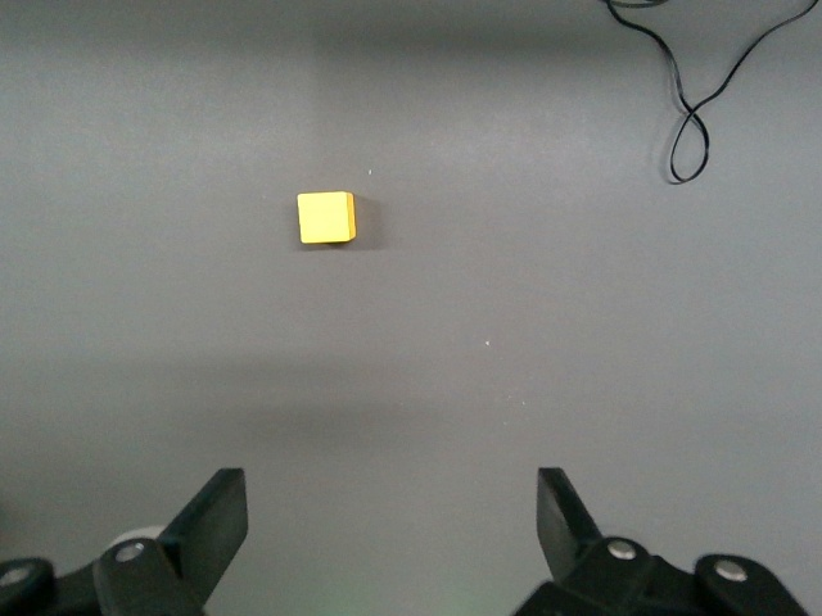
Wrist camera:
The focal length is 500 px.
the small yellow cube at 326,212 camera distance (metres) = 0.509
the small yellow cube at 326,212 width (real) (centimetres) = 5.5
